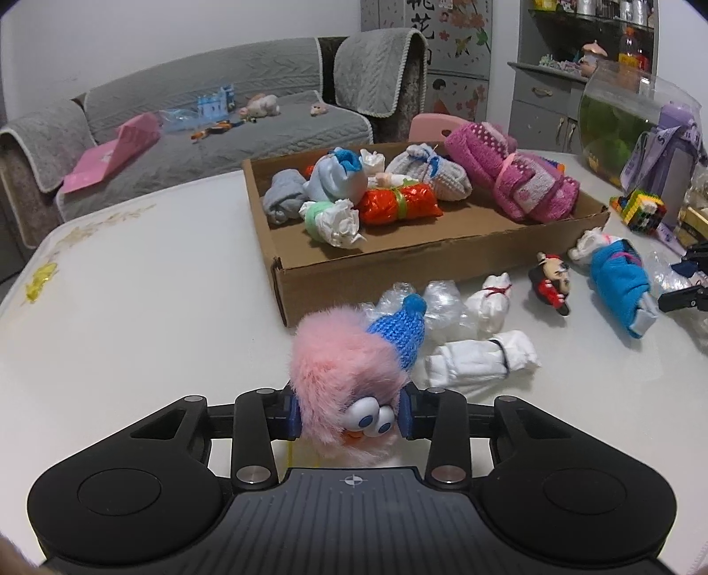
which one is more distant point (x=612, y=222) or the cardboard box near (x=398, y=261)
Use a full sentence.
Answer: In terms of distance to the camera, between point (x=612, y=222) and the cardboard box near (x=398, y=261) the larger belongs to point (x=612, y=222).
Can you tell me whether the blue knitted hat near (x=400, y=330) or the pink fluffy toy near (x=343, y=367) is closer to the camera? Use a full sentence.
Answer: Comparing the blue knitted hat near (x=400, y=330) and the pink fluffy toy near (x=343, y=367), the smaller distance from the camera belongs to the pink fluffy toy.
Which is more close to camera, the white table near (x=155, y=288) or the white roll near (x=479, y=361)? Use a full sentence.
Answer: Weighing the white table near (x=155, y=288) against the white roll near (x=479, y=361) for camera distance, the nearer is the white roll.
